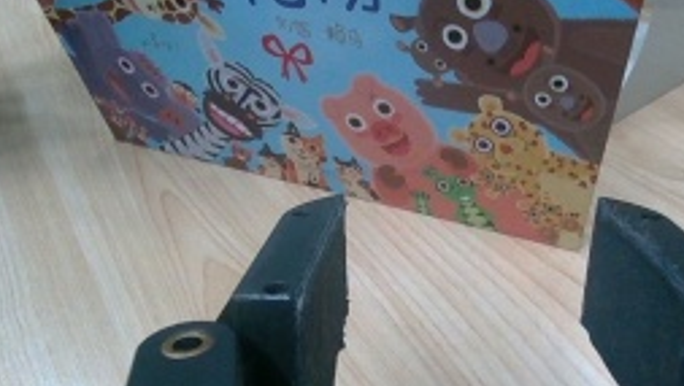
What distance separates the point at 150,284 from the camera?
279 mm

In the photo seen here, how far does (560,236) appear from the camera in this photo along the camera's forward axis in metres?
0.257

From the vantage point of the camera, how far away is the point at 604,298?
9.8cm

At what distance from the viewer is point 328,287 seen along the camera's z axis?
0.292 ft

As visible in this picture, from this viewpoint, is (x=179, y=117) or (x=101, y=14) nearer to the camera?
(x=101, y=14)

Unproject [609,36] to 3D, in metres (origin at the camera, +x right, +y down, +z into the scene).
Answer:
(0.087, -0.051, 0.183)

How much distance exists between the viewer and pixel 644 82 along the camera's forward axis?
1.034 ft

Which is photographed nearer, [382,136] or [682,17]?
[382,136]

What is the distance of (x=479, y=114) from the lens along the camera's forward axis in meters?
0.230

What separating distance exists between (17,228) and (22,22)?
0.245 metres

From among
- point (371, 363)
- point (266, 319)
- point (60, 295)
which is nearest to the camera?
point (266, 319)

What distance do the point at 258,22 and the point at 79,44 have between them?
0.116 m

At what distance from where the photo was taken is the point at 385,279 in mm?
264

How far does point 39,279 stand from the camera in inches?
11.40

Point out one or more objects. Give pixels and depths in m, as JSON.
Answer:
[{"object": "cartoon-animal cover", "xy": [379, 44], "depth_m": 0.228}]

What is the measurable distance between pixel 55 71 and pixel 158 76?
0.169m

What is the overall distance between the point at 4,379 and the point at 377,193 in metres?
0.176

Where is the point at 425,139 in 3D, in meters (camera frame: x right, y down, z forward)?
(0.037, -0.023, 0.252)
